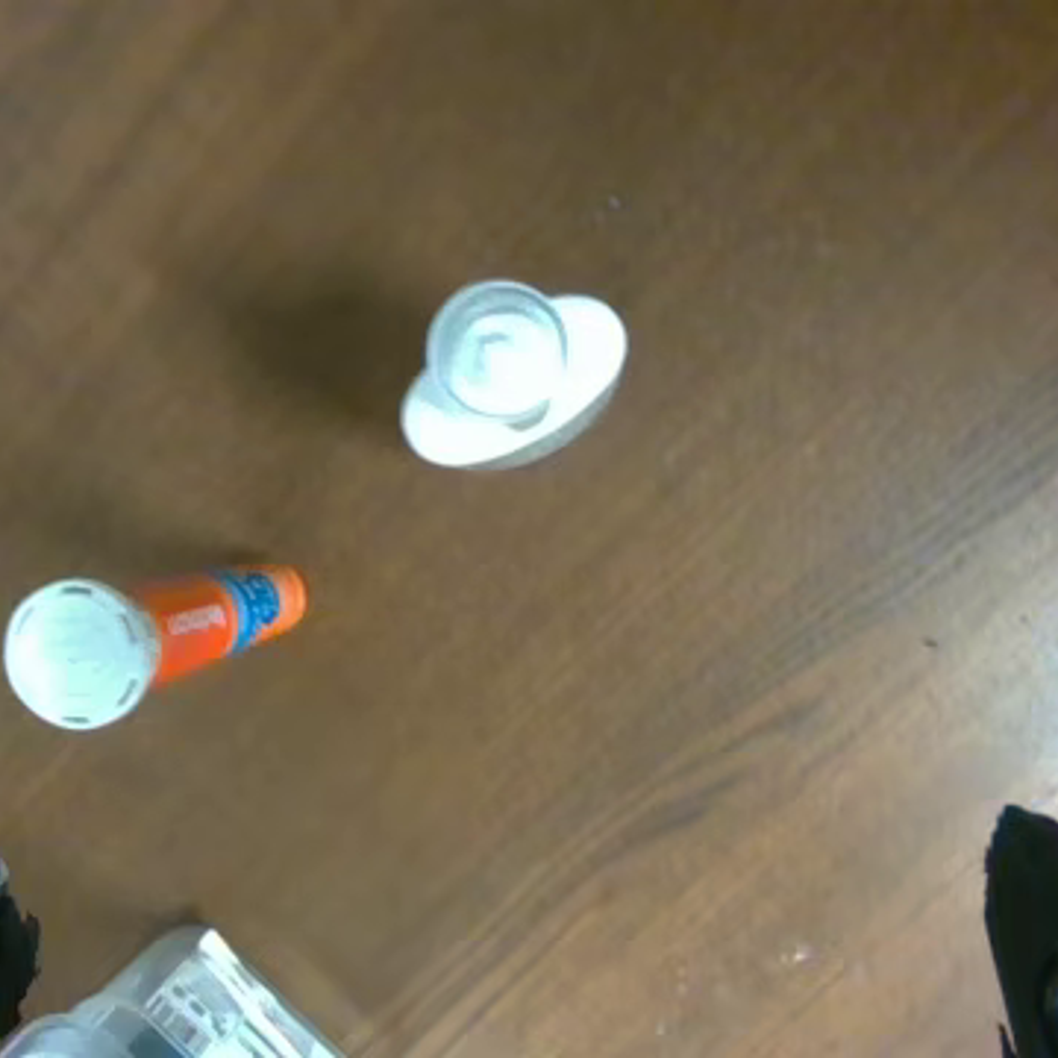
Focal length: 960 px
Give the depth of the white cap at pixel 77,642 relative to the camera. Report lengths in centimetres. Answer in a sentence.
That's 21.8 cm.
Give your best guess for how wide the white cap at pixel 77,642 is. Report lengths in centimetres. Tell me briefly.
Best guess: 3.5 cm.
